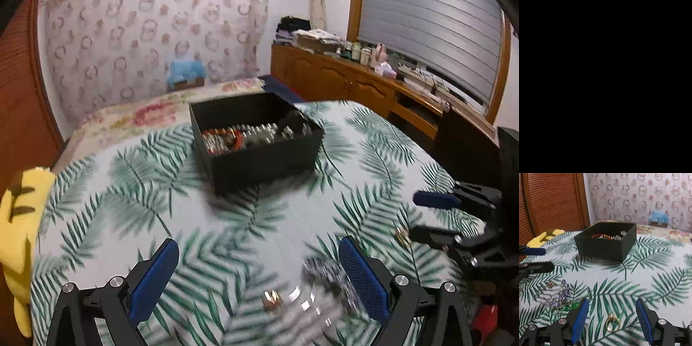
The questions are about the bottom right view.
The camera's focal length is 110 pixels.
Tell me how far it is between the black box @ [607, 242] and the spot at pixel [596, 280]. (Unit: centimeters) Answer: 8.2
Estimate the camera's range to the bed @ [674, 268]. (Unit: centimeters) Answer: 19.9
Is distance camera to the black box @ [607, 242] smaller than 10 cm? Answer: No.
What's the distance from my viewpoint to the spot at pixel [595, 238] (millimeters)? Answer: 232
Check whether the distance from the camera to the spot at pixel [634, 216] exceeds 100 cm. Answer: Yes.
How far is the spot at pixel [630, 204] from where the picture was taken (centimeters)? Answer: 187.5
